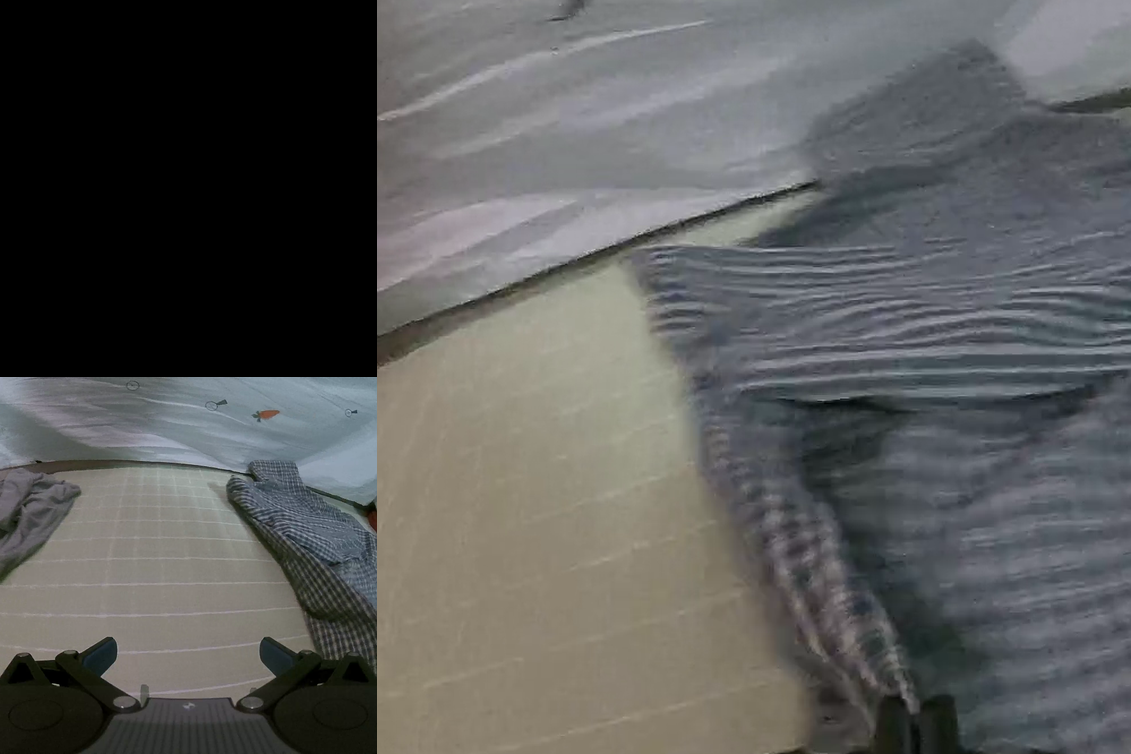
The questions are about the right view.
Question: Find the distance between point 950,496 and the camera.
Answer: About 31.6 centimetres.

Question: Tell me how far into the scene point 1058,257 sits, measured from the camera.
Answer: About 39.8 centimetres.

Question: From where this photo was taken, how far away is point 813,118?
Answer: About 57.3 centimetres.

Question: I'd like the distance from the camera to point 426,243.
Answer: About 59.7 centimetres.

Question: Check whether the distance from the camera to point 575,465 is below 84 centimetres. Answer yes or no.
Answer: Yes.

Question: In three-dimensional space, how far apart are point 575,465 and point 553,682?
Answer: About 15.8 centimetres.

